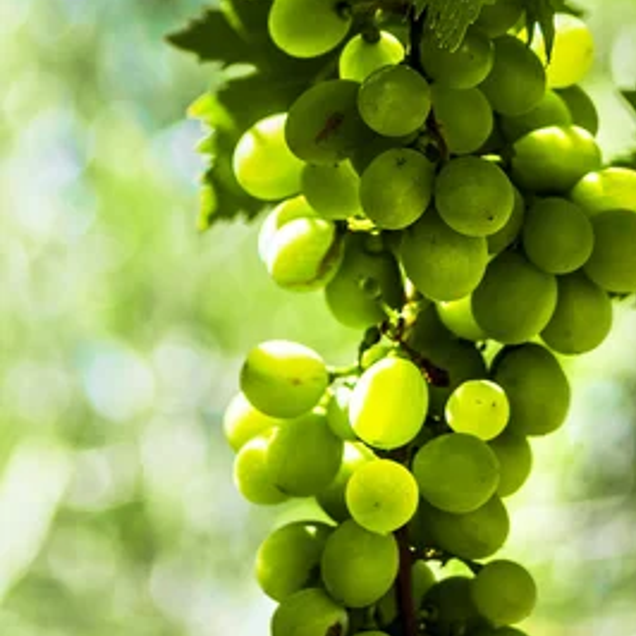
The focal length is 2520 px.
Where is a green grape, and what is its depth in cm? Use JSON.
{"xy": [390, 402], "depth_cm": 49.8}
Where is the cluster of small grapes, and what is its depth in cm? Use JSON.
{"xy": [441, 321], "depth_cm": 52.5}
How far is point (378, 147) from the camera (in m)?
0.510
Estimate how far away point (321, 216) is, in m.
0.523
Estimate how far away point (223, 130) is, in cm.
60.7
